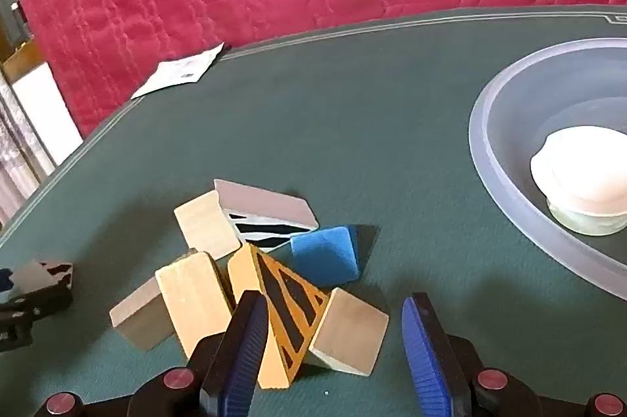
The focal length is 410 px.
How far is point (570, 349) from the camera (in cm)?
12.9
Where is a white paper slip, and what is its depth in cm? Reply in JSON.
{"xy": [186, 69], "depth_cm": 56.3}
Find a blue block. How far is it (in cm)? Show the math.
Pixel: (325, 259)
Endpoints: (291, 261), (357, 254)
Apparent size = √((357 − 291)² + (261 − 254)²) = 66 px
True size ≈ 3.2 cm
Distance = focal length × true size ÷ apparent size = 410 × 3.2 ÷ 66 = 19.9 cm
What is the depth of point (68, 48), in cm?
71.5
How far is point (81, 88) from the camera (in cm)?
78.0
